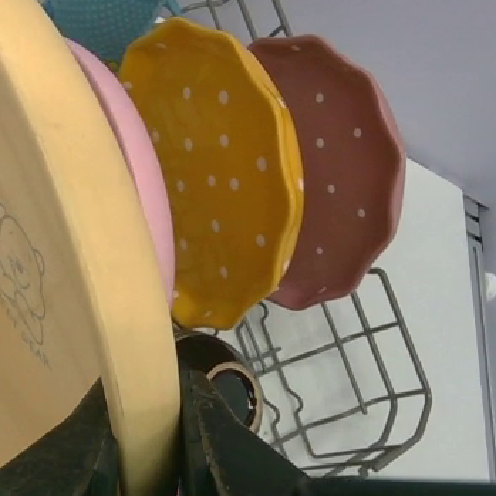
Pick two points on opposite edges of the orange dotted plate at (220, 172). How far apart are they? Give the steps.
Physical size ≈ 16.9 cm
Edges: (189, 22), (252, 304)
Apparent size = sqrt((252 - 189)^2 + (304 - 22)^2) = 289 px
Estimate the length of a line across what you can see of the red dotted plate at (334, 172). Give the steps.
Physical size ≈ 17.1 cm
Edges: (321, 39), (343, 296)
Apparent size = sqrt((343 - 321)^2 + (296 - 39)^2) = 258 px
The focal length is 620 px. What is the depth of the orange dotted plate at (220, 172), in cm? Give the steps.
Distance = focal length * physical size / apparent size = 620 * 16.9 / 289 = 36.3 cm
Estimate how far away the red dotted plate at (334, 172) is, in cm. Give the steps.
Distance = focal length * physical size / apparent size = 620 * 17.1 / 258 = 41.1 cm
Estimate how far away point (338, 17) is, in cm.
56.4
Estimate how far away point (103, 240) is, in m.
0.096
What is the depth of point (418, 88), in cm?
63.6
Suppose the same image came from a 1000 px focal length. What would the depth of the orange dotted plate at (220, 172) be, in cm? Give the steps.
Distance = focal length * physical size / apparent size = 1000 * 16.9 / 289 = 58.5 cm
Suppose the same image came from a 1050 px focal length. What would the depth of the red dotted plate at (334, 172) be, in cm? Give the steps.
Distance = focal length * physical size / apparent size = 1050 * 17.1 / 258 = 69.6 cm
